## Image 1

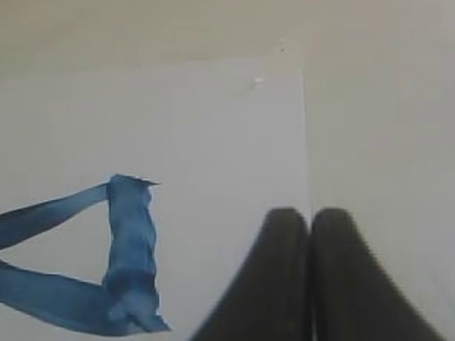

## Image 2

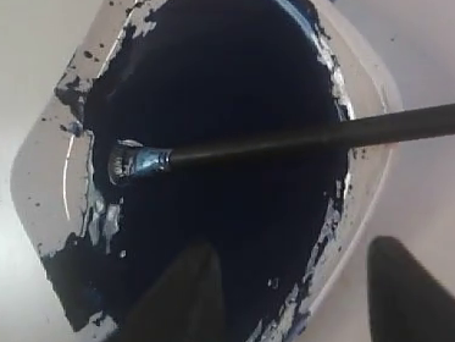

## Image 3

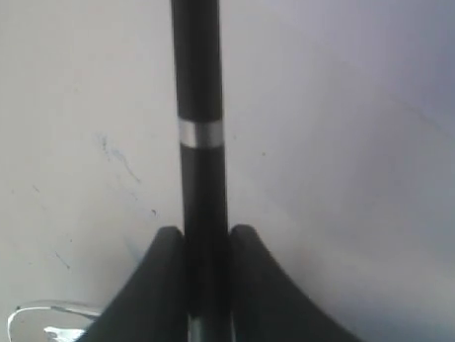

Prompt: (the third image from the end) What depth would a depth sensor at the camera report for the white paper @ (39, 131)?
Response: Around 16.0 inches.

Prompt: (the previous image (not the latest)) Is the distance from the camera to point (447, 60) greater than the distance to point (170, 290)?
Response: yes

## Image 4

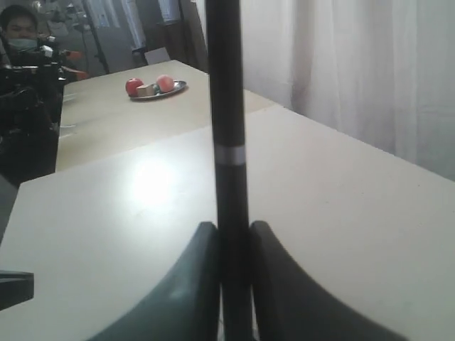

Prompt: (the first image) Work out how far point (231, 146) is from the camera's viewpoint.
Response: Point (231, 146) sits about 14.8 inches away.

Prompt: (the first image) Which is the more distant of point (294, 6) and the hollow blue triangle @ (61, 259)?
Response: Looks like point (294, 6).

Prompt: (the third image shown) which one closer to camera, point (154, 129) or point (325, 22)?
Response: Going with point (325, 22).

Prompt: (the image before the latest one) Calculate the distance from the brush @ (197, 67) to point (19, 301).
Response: Somewhere around 10.4 inches.

